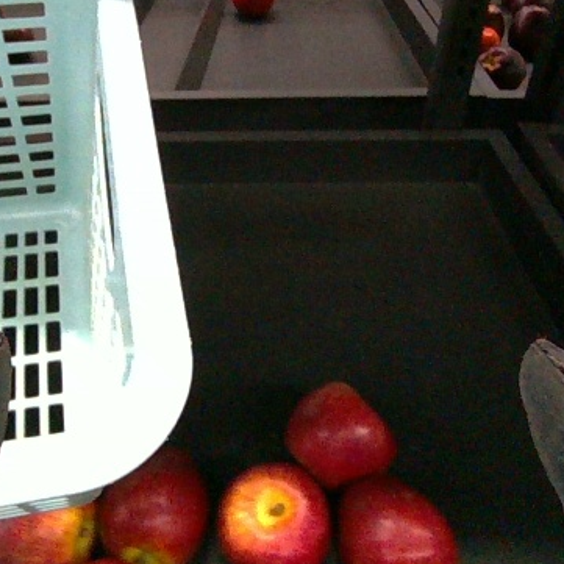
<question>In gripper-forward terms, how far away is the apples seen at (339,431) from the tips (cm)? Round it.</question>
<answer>About 23 cm</answer>
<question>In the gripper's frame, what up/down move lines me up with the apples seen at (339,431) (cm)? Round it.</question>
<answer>Down by 28 cm</answer>
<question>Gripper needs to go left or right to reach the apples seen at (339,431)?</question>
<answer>Right</answer>
